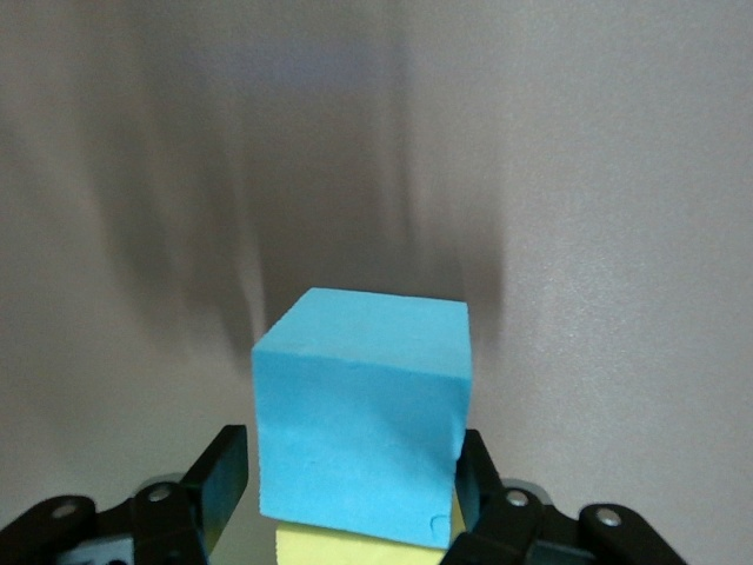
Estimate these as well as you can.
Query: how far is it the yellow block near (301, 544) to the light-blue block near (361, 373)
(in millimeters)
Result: 64
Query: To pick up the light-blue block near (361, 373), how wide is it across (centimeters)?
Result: 5.9
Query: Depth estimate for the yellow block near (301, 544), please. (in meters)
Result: 0.142
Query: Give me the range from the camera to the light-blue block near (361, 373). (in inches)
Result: 4.8
